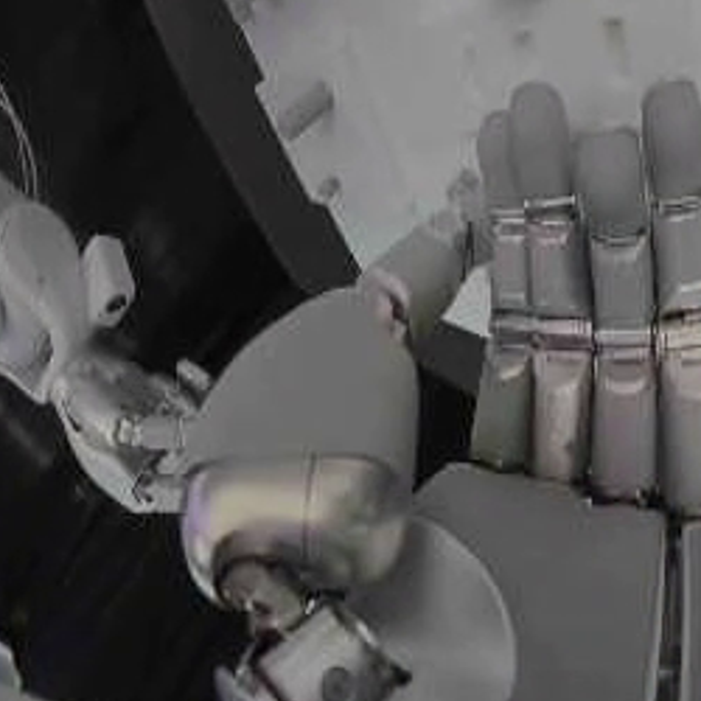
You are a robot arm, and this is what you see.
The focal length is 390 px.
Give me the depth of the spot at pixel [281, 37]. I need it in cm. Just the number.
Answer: 23.7
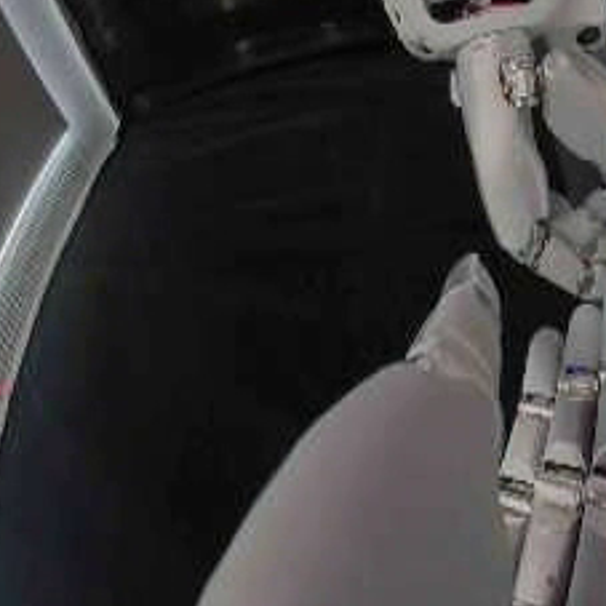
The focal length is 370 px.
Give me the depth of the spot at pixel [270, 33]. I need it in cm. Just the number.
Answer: 136.0
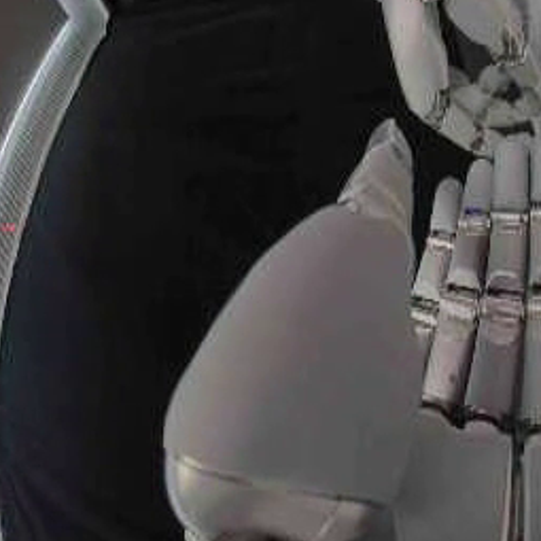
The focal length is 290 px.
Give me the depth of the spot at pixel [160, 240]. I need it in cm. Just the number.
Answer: 80.7
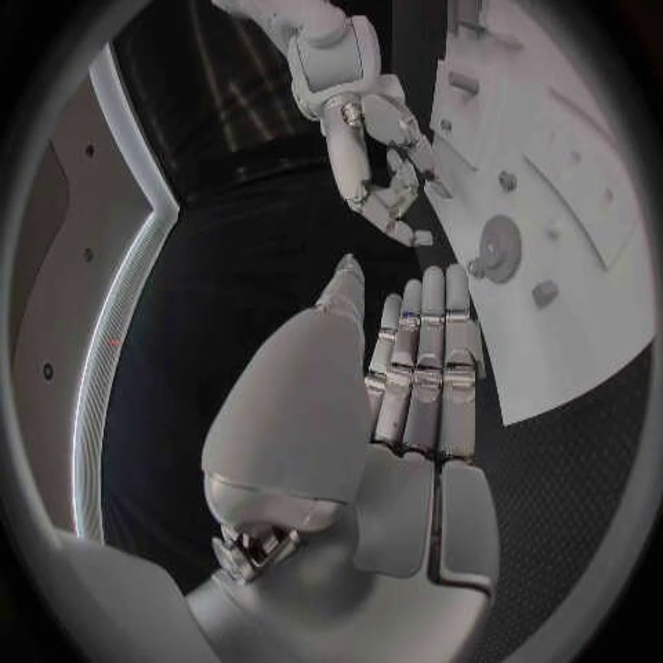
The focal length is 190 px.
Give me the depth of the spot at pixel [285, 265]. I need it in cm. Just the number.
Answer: 81.8
